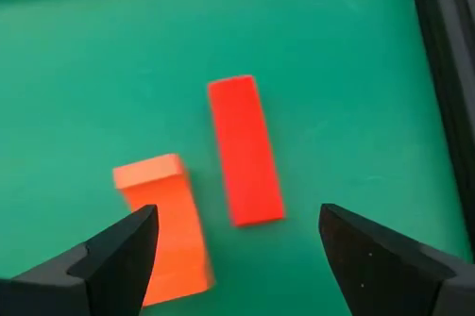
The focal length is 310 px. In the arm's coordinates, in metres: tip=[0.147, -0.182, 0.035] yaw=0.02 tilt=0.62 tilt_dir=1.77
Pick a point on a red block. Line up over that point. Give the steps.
Red block: at (256, 204)
Where the gripper would land: (241, 223)
Error right in the picture: about 0.008 m
Error up in the picture: about 0.009 m
Picture right, in the arm's axes = (cos(yaw), sin(yaw)) = (cos(0.02), sin(0.02)) = (1.000, 0.020)
Picture up, in the arm's axes = (-sin(yaw), cos(yaw)) = (-0.020, 1.000)
Move = error right * picture right + error up * picture up = 0.008 * (1.000, 0.020) + 0.009 * (-0.020, 1.000) = (0.008, 0.009) m
New position = tip + move = (0.147, -0.182) + (0.008, 0.009) = (0.155, -0.173) m
Length of the move = sqrt(0.008^2 + 0.009^2) = 0.012 m
Lined up before the move (within 0.02 m)? 0.012 < 0.02, so yes
